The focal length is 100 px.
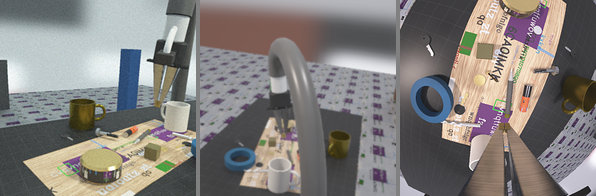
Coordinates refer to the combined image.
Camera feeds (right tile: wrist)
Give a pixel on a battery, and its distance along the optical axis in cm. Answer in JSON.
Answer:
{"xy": [525, 98], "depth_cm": 22.9}

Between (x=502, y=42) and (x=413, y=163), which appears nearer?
(x=502, y=42)

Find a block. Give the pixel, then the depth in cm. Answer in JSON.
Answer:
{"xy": [484, 51], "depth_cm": 17.2}

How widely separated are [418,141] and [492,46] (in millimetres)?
374

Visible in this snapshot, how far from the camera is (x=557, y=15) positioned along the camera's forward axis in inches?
7.02

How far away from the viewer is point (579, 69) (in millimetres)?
243

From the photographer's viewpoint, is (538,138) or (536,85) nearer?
(536,85)

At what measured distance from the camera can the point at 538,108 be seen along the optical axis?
267 mm

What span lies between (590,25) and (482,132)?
0.511m

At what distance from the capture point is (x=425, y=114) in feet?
0.680

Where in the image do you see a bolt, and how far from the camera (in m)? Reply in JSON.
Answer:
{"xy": [491, 75], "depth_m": 0.212}

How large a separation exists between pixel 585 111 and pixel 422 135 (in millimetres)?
474

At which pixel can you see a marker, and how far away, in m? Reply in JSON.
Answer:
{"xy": [509, 95], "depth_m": 0.227}

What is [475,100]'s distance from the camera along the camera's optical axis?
0.233 metres

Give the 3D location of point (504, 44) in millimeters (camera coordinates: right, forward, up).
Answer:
(14, 197, 113)

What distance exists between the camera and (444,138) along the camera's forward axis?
265 mm

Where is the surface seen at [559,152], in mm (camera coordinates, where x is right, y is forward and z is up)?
(1267, 1691, -1150)

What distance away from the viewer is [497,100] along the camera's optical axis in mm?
241

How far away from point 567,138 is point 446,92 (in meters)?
2.154

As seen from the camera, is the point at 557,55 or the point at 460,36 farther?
the point at 557,55

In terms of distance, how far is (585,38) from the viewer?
0.683 ft

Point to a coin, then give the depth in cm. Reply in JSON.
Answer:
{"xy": [479, 80], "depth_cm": 21.6}

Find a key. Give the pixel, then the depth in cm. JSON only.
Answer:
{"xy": [460, 106], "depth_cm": 23.2}
